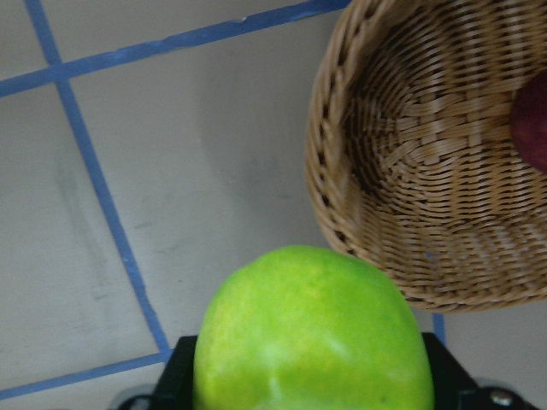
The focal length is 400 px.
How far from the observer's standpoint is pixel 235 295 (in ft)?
0.406

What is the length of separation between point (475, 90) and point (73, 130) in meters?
0.284

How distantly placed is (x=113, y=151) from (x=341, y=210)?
16.6cm

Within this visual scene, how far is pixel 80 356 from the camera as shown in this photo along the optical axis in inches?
13.17

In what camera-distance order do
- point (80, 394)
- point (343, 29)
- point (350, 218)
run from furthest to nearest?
point (80, 394) > point (350, 218) > point (343, 29)

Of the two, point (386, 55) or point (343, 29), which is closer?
point (343, 29)

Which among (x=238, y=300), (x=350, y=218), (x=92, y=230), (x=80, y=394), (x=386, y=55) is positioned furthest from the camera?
(x=80, y=394)

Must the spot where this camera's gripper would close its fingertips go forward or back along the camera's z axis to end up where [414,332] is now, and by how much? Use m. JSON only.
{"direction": "back", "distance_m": 0.042}

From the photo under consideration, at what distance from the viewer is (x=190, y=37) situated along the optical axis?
0.263 metres

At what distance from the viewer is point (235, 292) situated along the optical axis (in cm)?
12.6

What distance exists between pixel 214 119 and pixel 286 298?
0.194m

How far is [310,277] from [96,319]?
269 millimetres

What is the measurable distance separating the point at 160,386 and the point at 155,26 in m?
0.228

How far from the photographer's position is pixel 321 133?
0.731 feet

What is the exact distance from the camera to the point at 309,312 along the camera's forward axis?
0.357 feet

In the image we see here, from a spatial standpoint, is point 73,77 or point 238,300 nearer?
point 238,300

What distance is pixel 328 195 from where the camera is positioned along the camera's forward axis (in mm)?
233

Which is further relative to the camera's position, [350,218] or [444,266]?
[444,266]

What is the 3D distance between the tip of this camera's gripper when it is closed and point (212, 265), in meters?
0.168

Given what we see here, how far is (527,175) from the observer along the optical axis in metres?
0.303

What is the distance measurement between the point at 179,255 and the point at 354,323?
0.225m

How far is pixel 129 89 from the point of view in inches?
10.63

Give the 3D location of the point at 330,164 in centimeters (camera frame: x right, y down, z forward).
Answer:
(3.2, -2.3, 22.8)

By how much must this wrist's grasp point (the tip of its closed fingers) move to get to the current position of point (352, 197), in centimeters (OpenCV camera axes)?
(4.2, -6.3, 11.6)

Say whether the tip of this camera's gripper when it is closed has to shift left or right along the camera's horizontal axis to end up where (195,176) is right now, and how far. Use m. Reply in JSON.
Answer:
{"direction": "left", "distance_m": 0.071}

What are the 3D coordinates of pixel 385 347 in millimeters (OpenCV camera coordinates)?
(30, 38, 107)

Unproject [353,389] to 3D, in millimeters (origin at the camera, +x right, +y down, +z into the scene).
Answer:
(20, 47, 102)
